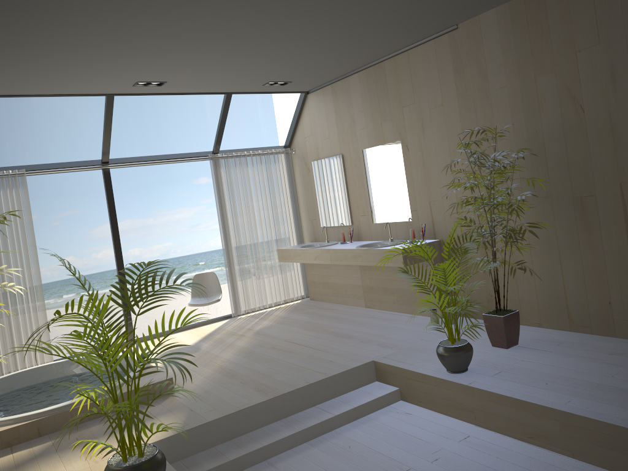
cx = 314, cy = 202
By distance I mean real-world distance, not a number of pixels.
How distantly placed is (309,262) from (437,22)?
3.12 meters

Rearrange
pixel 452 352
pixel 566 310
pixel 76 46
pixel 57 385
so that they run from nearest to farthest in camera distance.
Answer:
pixel 452 352 < pixel 76 46 < pixel 566 310 < pixel 57 385

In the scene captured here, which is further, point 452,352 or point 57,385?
point 57,385

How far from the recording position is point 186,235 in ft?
55.1

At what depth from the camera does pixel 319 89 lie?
6.85 meters

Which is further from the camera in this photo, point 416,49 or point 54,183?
point 54,183

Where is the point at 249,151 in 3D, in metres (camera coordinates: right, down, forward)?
(-0.86, -0.69, 7.28)

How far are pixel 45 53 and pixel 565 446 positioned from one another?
4.40 metres

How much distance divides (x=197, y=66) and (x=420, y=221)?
2.72 metres

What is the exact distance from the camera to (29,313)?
5.61 m

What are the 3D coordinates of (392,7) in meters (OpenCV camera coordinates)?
(0.61, -1.52, 4.23)

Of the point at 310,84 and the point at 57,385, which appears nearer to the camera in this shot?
the point at 57,385

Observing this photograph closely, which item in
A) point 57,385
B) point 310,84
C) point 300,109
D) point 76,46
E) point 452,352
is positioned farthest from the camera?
point 300,109

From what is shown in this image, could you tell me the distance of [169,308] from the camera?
16530mm

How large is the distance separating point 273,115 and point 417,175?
12536mm

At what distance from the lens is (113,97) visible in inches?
226

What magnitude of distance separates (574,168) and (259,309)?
427cm

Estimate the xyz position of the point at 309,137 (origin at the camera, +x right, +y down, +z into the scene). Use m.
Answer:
(-0.06, -0.87, 7.17)

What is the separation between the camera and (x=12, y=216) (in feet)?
18.5

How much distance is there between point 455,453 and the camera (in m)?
3.25

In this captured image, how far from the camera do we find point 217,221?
17112mm

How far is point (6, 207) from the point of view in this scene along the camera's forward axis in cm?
558

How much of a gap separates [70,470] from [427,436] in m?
2.19
